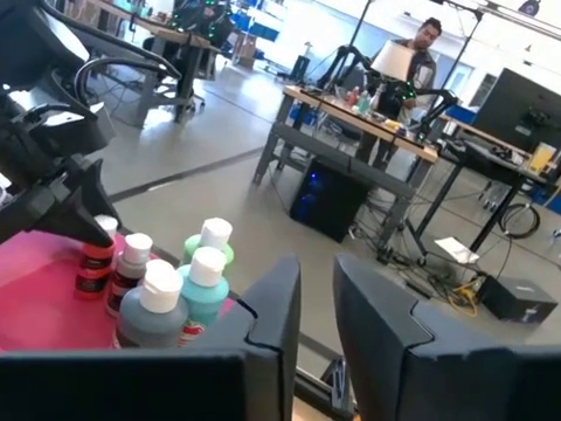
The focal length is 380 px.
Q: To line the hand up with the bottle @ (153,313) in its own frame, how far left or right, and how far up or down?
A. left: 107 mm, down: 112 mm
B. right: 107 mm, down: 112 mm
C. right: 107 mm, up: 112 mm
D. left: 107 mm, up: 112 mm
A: A
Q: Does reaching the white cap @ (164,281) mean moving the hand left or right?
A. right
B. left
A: B
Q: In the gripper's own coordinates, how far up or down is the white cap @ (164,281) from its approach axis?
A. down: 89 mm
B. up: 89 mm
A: A
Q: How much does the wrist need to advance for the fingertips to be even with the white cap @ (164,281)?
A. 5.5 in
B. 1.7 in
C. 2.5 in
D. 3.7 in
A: A
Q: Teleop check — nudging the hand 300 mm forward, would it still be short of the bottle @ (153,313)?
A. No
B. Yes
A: A
